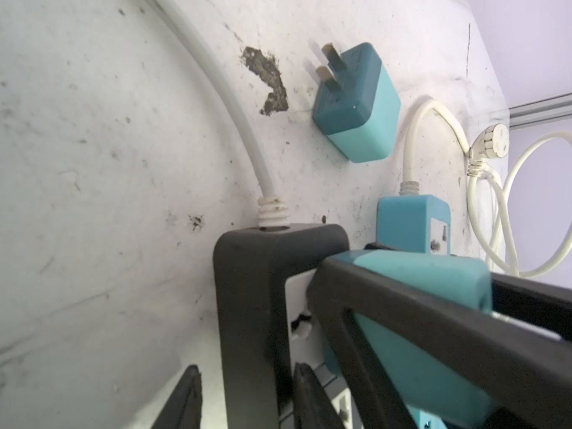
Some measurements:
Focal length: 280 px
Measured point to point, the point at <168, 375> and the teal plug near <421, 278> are 8.8 centimetres apart.
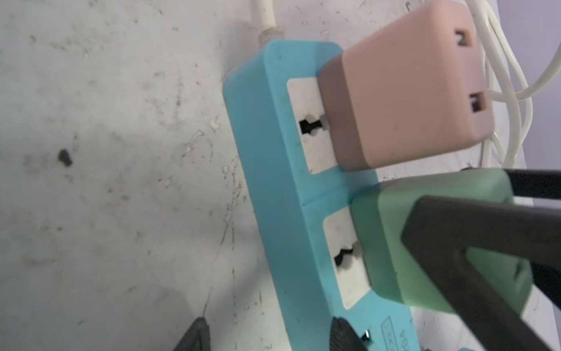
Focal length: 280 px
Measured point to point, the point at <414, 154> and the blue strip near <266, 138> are 5.0 centimetres apart.
